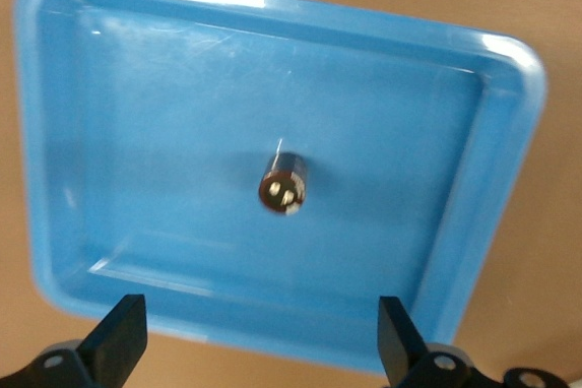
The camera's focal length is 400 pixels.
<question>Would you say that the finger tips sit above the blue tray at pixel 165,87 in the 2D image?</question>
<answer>Nope.</answer>
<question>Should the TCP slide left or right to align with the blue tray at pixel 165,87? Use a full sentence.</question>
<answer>With the gripper as reference, the blue tray at pixel 165,87 sits to the left.</answer>
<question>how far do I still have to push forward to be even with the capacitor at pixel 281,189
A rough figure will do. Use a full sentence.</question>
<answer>The capacitor at pixel 281,189 lies ahead of the gripper tips, along the gripper axis, by 0.08 metres.</answer>
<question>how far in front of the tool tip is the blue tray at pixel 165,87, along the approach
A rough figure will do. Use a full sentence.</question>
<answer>Counting only the direction the gripper points, the blue tray at pixel 165,87 is ahead of the jaw tips by 0.13 metres.</answer>
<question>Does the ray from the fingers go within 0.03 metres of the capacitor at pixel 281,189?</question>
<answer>Nope.</answer>
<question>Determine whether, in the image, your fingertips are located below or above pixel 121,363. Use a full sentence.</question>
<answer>In the image, the fingertips are above pixel 121,363.</answer>
